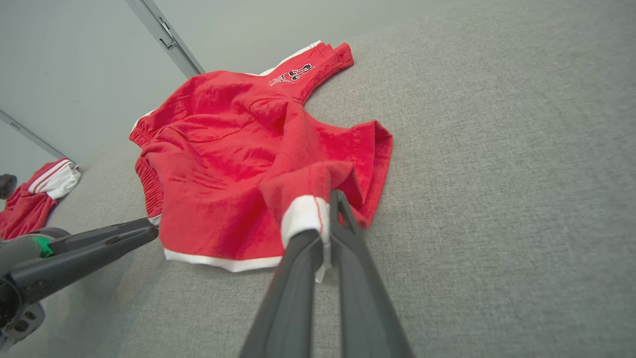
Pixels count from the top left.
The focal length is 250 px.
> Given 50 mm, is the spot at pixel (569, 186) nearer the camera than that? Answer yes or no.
no
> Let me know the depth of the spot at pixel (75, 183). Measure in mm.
384 mm
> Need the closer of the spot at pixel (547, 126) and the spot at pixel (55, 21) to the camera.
the spot at pixel (547, 126)
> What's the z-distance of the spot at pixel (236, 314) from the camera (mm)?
146 mm
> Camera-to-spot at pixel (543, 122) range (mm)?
138 mm
